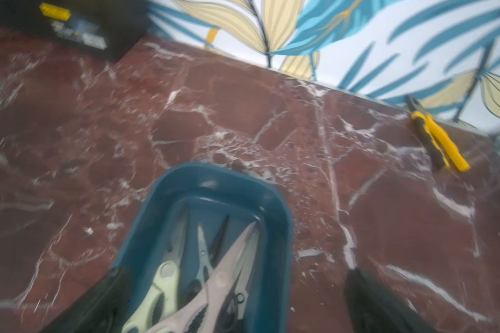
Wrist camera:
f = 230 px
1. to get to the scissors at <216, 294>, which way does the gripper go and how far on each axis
0.023 m left; 0.150 m down; 0.090 m forward
